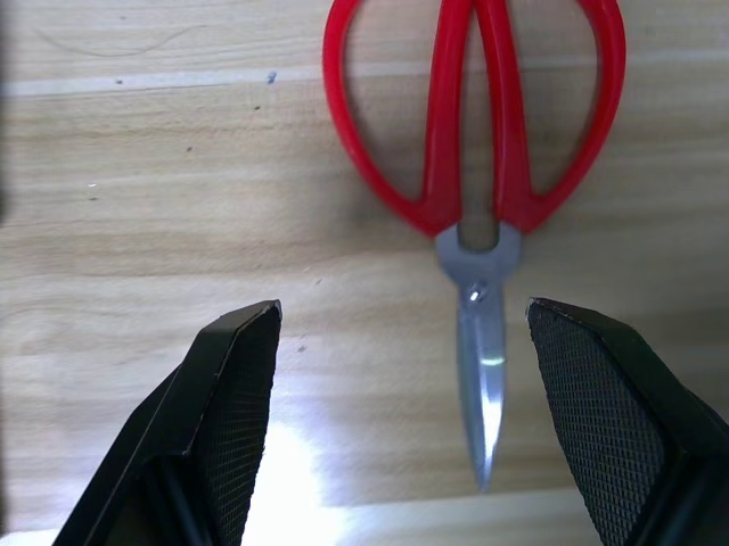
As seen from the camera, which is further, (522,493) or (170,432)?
(522,493)

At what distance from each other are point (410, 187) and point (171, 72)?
0.282 ft

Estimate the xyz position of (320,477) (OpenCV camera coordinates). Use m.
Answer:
(-0.014, 0.067, 0.149)

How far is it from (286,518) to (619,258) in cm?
14.0

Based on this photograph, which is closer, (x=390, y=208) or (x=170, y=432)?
(x=170, y=432)

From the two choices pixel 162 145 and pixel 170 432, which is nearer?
pixel 170 432

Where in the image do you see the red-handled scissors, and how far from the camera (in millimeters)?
(474, 147), 147 millimeters

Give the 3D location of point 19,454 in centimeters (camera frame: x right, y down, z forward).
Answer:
(-11.5, 6.0, 14.9)

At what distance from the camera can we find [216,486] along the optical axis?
6.6 centimetres

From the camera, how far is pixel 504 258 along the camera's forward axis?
14.6cm

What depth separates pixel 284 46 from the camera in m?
0.145

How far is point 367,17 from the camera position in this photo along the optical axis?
0.473 ft

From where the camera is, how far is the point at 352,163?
0.145 meters

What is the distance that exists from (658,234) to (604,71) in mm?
57

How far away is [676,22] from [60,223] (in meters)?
0.213

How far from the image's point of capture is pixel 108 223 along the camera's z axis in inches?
5.74

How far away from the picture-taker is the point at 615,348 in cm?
7.3

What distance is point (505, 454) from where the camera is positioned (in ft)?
0.488
